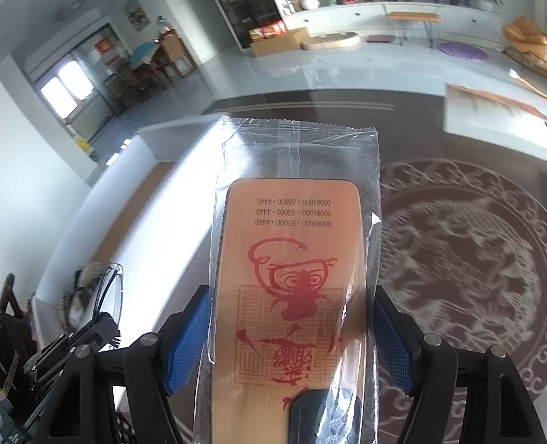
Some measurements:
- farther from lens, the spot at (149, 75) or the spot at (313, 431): the spot at (149, 75)
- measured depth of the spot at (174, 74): 3.421 m
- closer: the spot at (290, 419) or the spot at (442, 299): the spot at (290, 419)
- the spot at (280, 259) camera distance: 0.102 m
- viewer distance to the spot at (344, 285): 0.098 m
